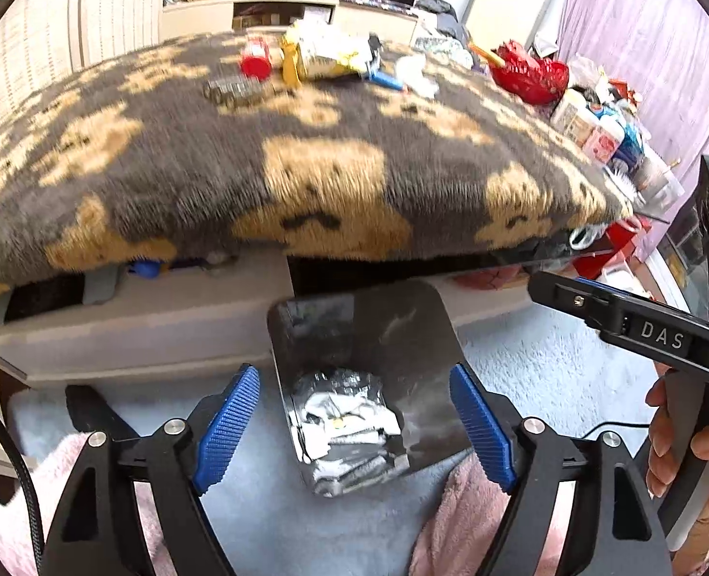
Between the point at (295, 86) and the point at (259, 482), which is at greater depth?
point at (259, 482)
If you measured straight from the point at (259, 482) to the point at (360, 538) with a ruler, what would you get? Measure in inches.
7.2
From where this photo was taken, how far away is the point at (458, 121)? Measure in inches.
10.0
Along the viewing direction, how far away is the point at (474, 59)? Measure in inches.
52.2
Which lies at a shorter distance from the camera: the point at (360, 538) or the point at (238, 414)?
point at (238, 414)
